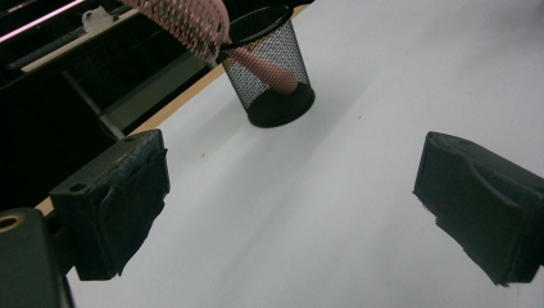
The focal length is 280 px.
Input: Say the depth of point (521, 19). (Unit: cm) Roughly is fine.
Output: It's roughly 29 cm from the lens.
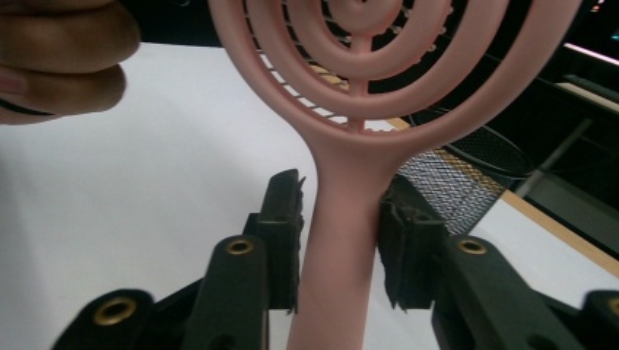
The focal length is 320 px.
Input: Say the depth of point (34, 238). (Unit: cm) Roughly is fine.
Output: It's roughly 17 cm from the lens.
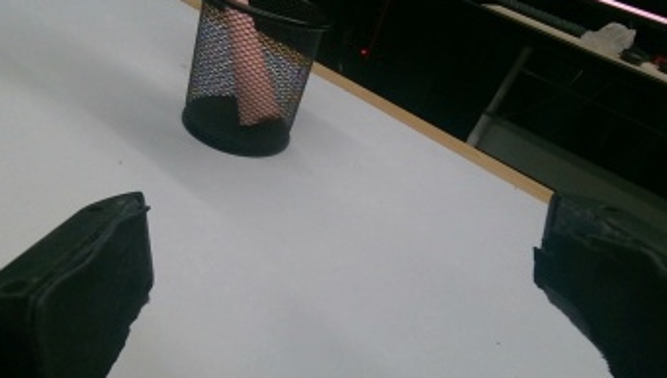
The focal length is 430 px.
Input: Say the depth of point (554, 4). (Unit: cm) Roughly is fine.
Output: It's roughly 144 cm from the lens.
